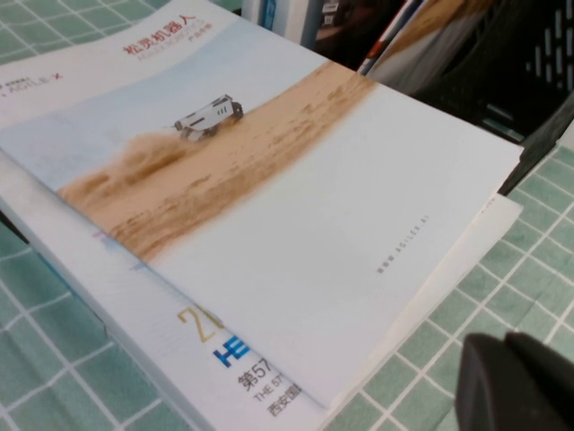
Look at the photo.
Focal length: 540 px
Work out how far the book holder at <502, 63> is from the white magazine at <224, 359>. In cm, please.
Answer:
About 44cm
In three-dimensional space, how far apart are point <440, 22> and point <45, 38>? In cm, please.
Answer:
About 35cm
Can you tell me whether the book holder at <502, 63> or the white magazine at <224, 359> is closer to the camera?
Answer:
The white magazine
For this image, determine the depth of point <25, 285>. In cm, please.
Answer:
About 34cm
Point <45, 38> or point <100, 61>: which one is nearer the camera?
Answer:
Point <100, 61>
